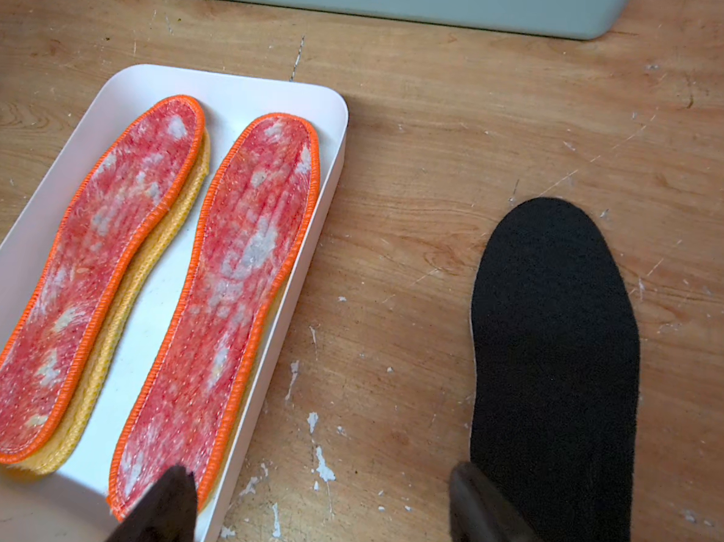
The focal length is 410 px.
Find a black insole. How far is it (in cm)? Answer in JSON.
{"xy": [557, 344], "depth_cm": 21.6}
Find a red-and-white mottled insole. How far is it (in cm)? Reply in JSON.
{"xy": [121, 202], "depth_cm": 27.8}
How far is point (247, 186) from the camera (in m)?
0.27
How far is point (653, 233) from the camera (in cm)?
23.7
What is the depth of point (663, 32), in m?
0.29
